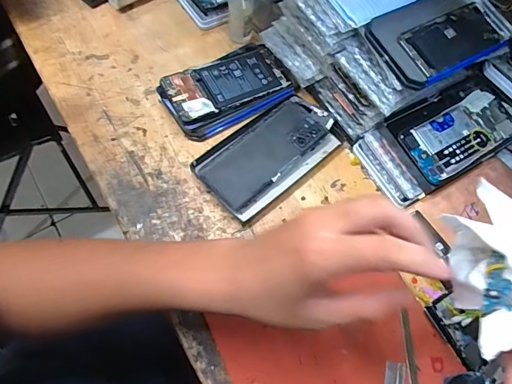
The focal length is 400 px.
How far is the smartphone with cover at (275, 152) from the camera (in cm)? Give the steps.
Opposite edges: (216, 199), (325, 112)
True size ~ 17.5 cm
Apparent size = sqrt((325 - 216)**2 + (199 - 112)**2) = 139 px
Depth = focal length * true size / apparent size = 400 * 17.5 / 139 = 50.4 cm
